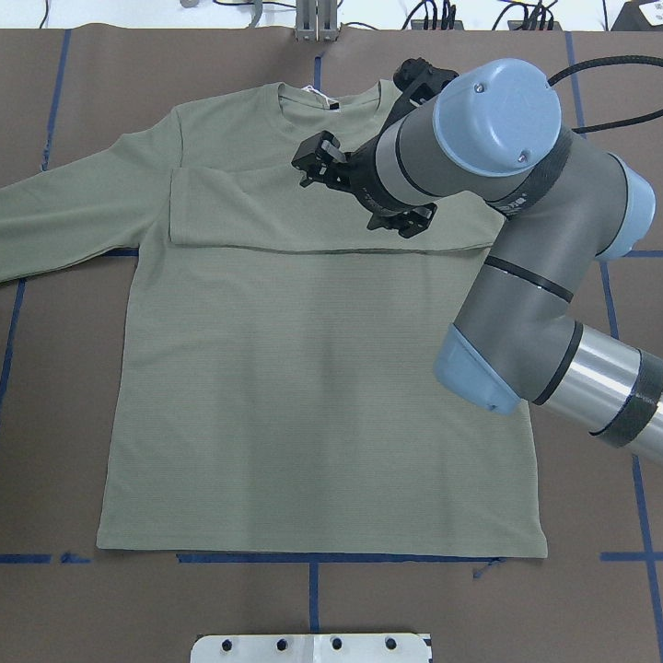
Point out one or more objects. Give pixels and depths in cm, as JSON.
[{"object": "aluminium frame post", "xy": [316, 20], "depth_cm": 99.2}]
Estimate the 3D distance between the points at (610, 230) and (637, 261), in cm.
45.7
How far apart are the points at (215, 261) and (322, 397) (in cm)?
24.4
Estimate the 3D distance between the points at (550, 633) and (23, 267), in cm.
81.0
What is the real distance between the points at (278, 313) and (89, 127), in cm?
42.5
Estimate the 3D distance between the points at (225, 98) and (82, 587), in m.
0.71
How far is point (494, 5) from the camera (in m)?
1.20
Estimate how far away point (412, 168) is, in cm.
50.9
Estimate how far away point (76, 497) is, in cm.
77.9
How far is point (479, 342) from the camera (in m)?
0.50
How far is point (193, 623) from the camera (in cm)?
73.1
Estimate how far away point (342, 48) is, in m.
1.02
